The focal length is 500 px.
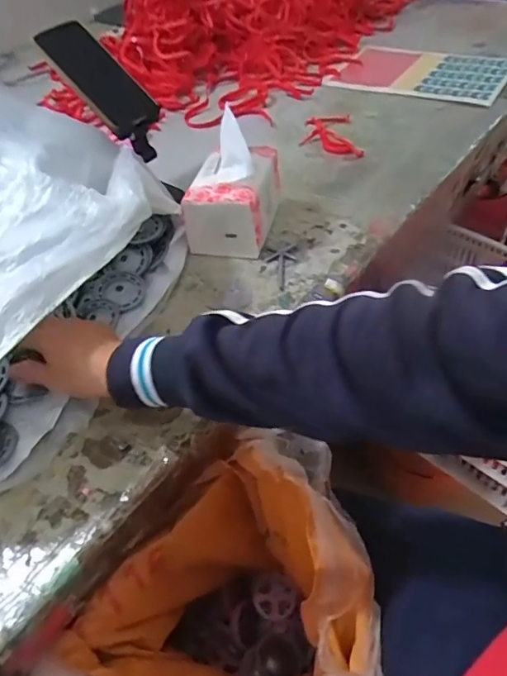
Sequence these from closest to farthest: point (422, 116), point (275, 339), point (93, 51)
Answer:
1. point (275, 339)
2. point (93, 51)
3. point (422, 116)

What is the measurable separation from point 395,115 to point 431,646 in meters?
0.771

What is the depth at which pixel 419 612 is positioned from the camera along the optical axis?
1.528 feet

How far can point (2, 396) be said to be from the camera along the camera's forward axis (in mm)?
481

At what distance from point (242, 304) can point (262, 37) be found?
73.7cm

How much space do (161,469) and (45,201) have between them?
27.7 cm

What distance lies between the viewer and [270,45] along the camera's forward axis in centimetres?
102.5

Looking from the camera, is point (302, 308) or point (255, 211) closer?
point (302, 308)

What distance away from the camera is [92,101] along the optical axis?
0.615 meters

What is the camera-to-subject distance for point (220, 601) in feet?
2.464

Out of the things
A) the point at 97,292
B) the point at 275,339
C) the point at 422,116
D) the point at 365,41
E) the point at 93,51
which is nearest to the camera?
the point at 275,339

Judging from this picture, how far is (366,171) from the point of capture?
0.724 m

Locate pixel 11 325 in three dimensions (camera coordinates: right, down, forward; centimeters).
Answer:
(-19.0, -1.0, 39.1)

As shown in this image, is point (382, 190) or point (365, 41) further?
point (365, 41)

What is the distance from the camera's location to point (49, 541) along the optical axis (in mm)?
405

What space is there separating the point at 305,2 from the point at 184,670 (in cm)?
119.0

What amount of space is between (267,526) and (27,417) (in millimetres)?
292

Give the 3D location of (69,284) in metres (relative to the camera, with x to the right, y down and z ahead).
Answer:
(-0.163, -0.047, 0.442)

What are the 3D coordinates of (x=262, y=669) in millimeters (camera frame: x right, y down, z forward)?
(12, 457, 687)

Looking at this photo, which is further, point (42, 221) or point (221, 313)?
point (42, 221)

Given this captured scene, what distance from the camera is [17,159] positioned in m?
0.490

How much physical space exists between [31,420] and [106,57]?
1.530 feet

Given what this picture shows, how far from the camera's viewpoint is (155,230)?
2.046ft
